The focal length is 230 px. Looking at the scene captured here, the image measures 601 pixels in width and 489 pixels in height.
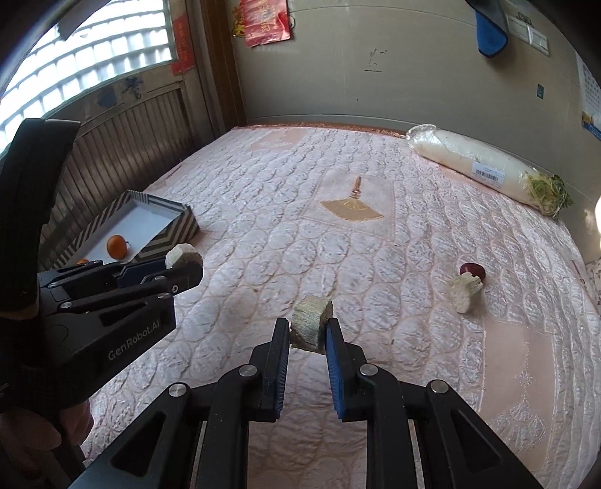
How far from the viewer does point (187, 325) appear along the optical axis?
0.177m

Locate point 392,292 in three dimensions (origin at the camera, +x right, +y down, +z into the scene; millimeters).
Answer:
(75, 21, 181)

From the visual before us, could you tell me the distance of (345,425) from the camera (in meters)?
0.119

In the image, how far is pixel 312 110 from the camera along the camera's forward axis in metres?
0.633

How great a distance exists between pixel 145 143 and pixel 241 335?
591 millimetres

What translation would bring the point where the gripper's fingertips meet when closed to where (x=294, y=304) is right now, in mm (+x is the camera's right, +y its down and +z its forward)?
(-7, -7, 54)

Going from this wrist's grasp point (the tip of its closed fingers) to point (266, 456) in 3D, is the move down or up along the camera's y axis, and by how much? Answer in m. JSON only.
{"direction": "down", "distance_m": 0.082}

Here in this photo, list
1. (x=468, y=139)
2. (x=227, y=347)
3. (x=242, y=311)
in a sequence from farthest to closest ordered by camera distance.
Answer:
(x=468, y=139)
(x=242, y=311)
(x=227, y=347)

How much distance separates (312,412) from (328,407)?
0.010 metres

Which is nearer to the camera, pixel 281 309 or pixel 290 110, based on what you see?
pixel 281 309

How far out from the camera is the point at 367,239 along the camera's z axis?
22.4cm

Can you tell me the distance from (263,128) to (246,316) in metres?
0.543

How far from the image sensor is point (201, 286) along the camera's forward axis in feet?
0.668

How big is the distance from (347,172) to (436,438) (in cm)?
33.6

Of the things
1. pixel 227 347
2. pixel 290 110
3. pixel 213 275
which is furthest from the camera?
pixel 290 110

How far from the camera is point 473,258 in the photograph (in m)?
0.194

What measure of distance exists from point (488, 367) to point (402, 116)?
0.696 meters

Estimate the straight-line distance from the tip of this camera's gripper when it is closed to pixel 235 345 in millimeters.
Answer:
66

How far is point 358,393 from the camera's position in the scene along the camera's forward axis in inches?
2.73

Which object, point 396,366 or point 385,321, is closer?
point 396,366

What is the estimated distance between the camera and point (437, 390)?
6.2cm

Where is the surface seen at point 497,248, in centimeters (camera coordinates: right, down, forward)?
(22.4, -2.2, 19.5)

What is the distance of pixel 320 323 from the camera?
114mm

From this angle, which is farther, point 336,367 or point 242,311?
point 242,311

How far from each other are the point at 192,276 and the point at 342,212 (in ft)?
0.572

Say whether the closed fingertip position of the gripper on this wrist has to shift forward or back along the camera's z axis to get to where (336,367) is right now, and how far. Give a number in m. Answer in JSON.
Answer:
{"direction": "back", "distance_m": 0.048}

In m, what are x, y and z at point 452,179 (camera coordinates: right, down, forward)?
(0.240, -0.140, 0.293)
